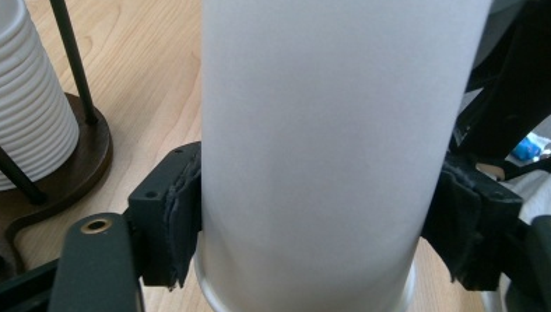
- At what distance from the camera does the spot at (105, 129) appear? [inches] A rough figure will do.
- 8 in.
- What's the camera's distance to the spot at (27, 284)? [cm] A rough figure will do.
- 6 cm.
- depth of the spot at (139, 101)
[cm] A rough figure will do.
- 25 cm.
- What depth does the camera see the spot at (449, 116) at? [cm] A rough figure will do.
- 6 cm.
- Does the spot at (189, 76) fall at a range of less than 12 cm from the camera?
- No.
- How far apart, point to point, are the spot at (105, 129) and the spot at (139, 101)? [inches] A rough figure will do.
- 2 in.
